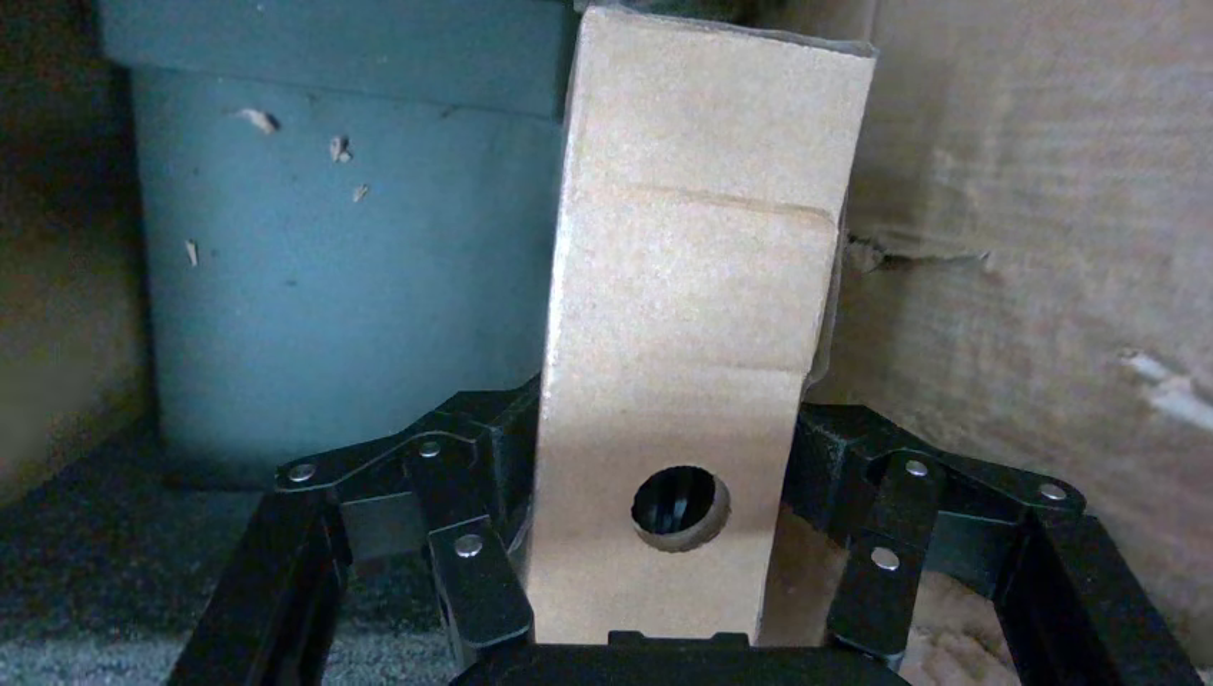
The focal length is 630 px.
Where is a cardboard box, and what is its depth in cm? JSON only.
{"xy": [718, 107], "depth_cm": 11.3}
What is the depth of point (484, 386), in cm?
27.8
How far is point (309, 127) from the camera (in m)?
0.232
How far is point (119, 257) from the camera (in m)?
0.256
